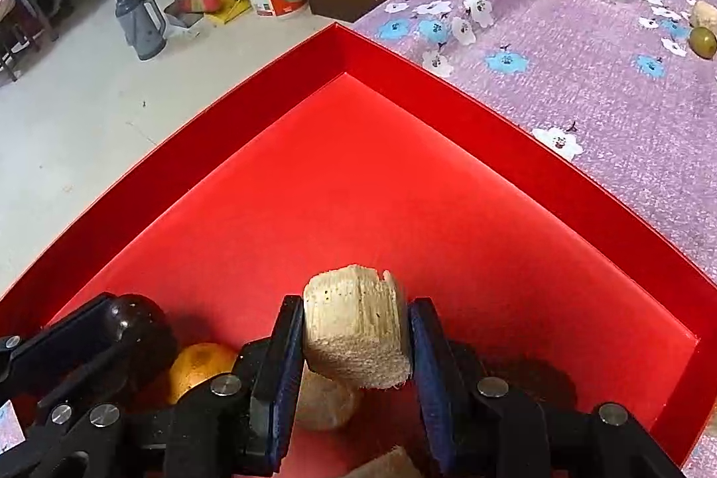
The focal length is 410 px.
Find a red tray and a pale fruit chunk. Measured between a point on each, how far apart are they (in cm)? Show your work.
Red tray: pixel (241, 117), depth ≈ 18.9 cm
Pale fruit chunk: pixel (355, 325), depth ≈ 10.2 cm
Difference in the image plane ≈ 9.1 cm
Depth difference = 18.9 - 10.2 = 8.7 cm
Straight-line distance = √(difference in the image plane² + depth difference²) = √(9.1² + 8.7²) = 12.6 cm
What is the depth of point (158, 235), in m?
0.181
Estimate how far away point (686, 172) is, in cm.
16.5
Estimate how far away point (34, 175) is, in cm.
149.6
